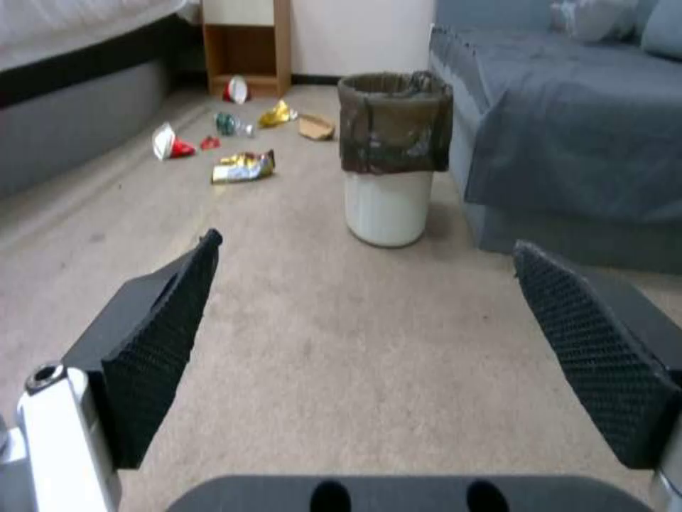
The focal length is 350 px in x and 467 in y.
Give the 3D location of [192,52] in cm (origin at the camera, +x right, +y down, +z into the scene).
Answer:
(-84.3, -85.7, 193.4)

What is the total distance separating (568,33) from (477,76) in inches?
29.25

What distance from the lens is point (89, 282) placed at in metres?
0.662

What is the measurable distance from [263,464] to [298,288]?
0.299 metres

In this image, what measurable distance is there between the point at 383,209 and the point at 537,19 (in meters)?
1.458

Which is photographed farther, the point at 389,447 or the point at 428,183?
the point at 428,183

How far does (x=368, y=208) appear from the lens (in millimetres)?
765

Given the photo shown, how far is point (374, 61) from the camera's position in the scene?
6.413ft

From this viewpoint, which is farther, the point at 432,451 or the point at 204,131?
the point at 204,131

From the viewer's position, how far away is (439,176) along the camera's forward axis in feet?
3.639

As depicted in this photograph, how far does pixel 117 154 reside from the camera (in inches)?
45.75

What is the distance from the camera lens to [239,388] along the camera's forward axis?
0.505 metres

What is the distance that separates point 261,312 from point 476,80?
60.9cm

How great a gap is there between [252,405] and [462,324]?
37.2 cm

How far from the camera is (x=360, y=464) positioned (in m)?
0.423

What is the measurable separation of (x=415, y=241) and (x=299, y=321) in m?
0.342

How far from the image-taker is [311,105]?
5.545 ft

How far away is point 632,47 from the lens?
1.075 m

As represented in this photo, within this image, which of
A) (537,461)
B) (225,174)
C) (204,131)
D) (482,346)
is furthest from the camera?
(204,131)

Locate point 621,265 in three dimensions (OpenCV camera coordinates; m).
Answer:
(0.599, 0.018, 0.729)

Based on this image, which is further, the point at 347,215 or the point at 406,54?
the point at 406,54

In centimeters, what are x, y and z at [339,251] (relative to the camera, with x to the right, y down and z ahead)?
(-0.5, -0.6, 78.4)

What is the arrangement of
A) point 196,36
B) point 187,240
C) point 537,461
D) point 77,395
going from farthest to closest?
point 196,36
point 187,240
point 537,461
point 77,395
